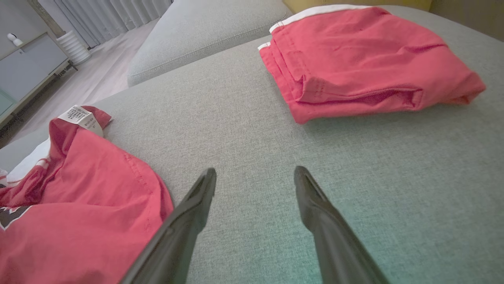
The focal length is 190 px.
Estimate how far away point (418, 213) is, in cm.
12.4
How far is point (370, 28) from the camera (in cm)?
19.9
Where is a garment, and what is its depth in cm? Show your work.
Location: (356, 62)
Endpoints: (268, 69), (449, 49)
Span in the image = √((449 − 268)² + (69 − 49)²) = 182 px
Real span ≈ 16.2 cm
Distance = focal length × real span / span in the image = 190 × 16.2 / 182 = 16.9 cm
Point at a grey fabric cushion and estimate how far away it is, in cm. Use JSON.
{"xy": [202, 27], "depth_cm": 57.5}
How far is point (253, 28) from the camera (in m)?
0.524
